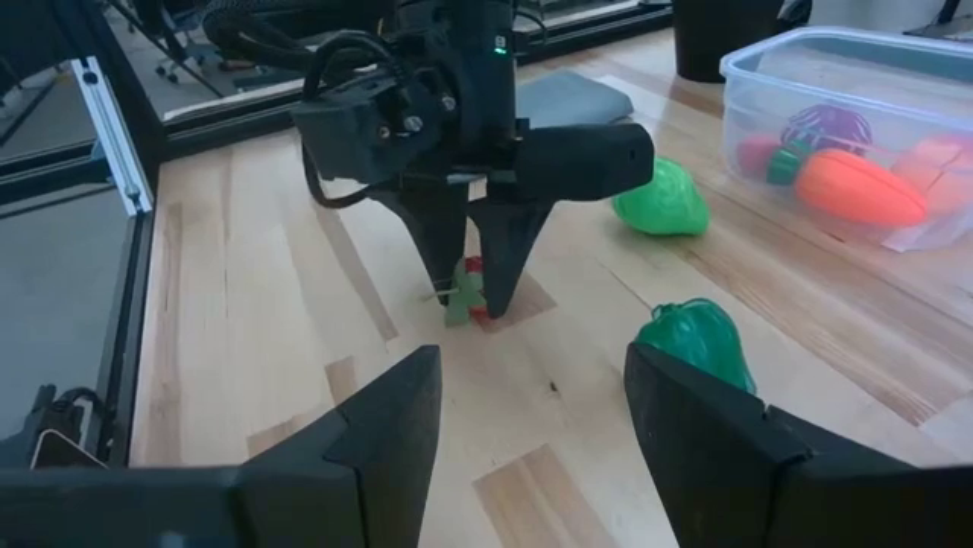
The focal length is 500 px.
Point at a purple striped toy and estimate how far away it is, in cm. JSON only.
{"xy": [823, 122], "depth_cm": 29.2}
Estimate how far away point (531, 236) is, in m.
0.264
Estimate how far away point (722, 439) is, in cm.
7.0
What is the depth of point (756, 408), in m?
0.072
